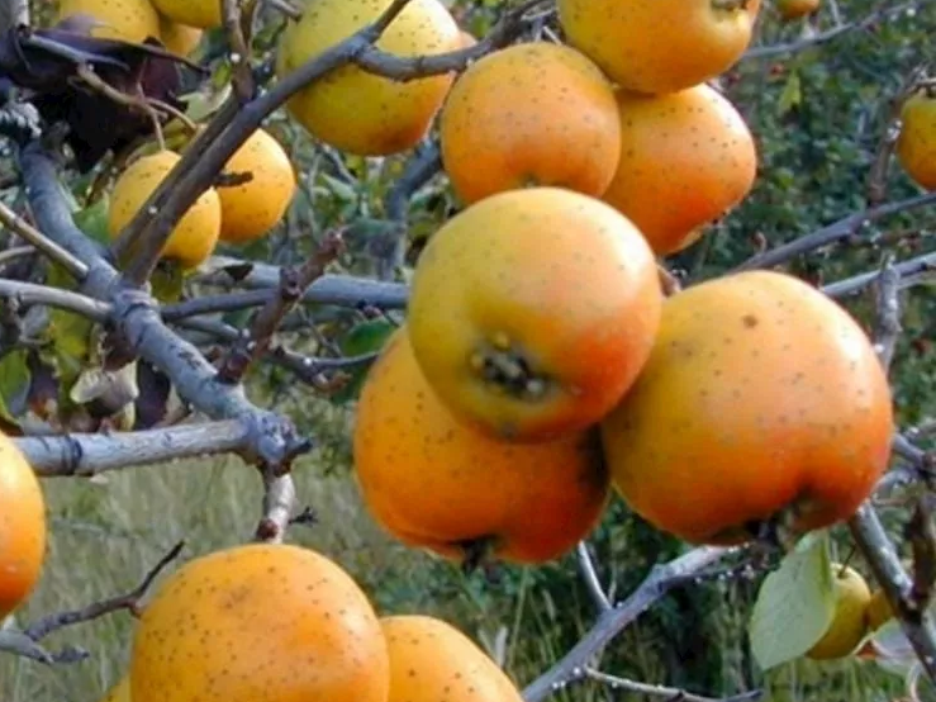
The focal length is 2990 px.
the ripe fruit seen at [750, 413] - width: 0.024 metres.
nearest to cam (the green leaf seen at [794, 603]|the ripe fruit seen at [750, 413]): The ripe fruit.
